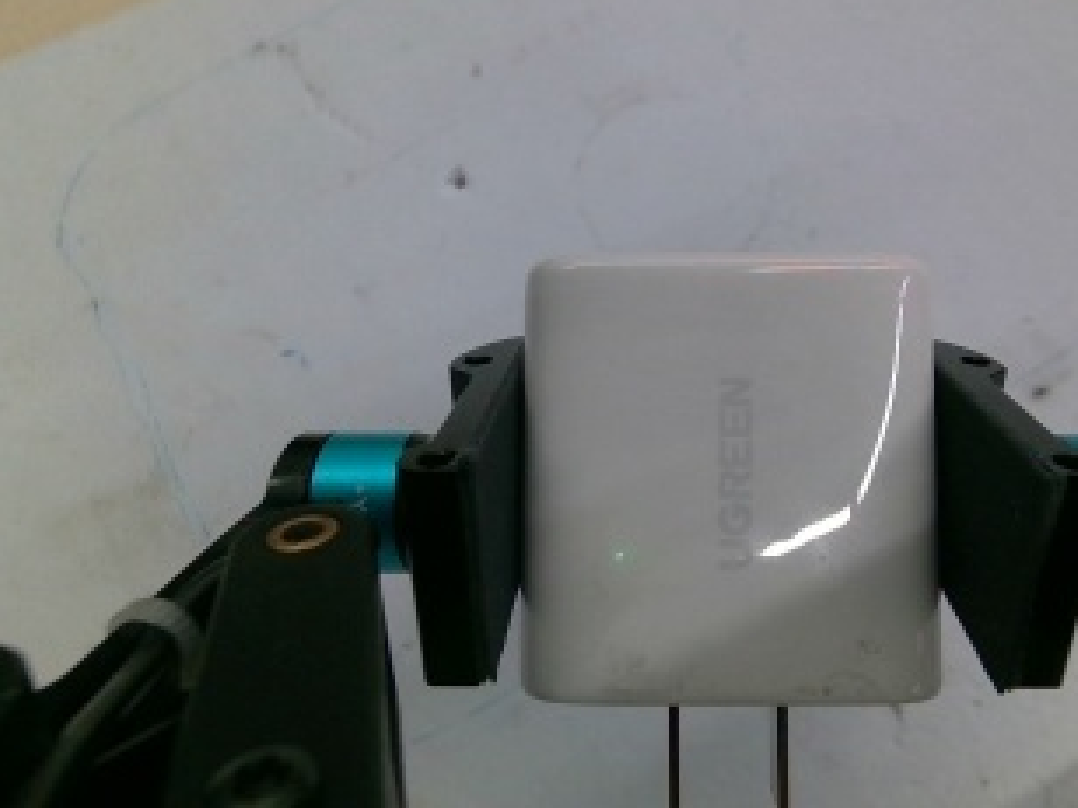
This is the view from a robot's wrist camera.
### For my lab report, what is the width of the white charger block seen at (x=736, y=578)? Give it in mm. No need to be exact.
The white charger block seen at (x=736, y=578) measures 50 mm across.

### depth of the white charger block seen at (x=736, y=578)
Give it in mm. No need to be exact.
The z-distance from the camera to the white charger block seen at (x=736, y=578) is 93 mm.

